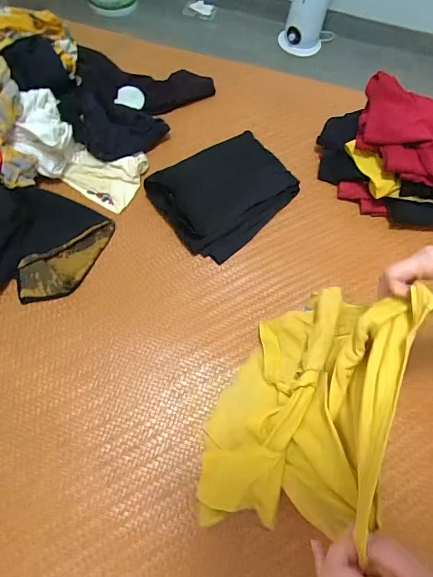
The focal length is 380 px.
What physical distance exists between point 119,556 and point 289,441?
0.259 meters

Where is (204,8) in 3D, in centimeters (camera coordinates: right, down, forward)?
(-5.3, -128.2, 172.2)

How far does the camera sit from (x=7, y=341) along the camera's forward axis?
57.5cm

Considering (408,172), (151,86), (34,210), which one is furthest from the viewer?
(151,86)

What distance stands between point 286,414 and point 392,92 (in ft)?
1.914

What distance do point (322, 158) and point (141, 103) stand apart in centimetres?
37.0

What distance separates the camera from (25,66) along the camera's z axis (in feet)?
2.062

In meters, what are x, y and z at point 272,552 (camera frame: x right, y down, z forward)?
(0.070, 0.330, 0.470)

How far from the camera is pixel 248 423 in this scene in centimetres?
49.8

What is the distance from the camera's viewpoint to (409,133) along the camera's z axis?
0.619m

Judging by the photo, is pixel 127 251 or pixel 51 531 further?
pixel 127 251

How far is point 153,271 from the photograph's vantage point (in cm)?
63.6

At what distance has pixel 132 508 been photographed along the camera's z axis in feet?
1.622

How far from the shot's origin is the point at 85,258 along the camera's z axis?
0.620 m

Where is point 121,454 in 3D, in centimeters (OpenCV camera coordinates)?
(-13.1, 22.9, 51.9)

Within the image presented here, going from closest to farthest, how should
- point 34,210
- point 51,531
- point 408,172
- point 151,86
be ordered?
1. point 51,531
2. point 408,172
3. point 34,210
4. point 151,86

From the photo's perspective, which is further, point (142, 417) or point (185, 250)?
point (185, 250)

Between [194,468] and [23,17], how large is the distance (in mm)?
813

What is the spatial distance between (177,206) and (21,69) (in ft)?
1.150

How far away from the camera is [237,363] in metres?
0.577

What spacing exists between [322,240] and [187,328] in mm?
287

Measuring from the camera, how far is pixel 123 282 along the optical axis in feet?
2.048
